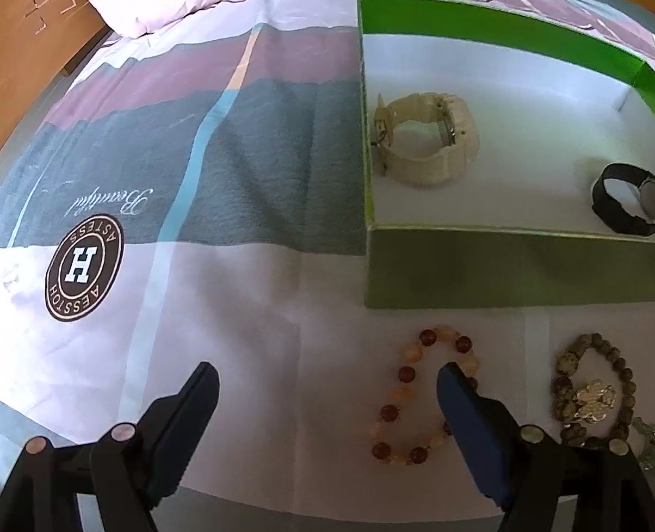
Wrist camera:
Prompt: Depth reading at point 308,100 (cm)?
Response: 23.2 cm

Prompt: Which has the larger distance to the camera, point 92,437 or point 107,154?
Response: point 107,154

Prompt: how far away is point 329,154 from the camera in this shot
In cm, please.
Response: 20.5 cm

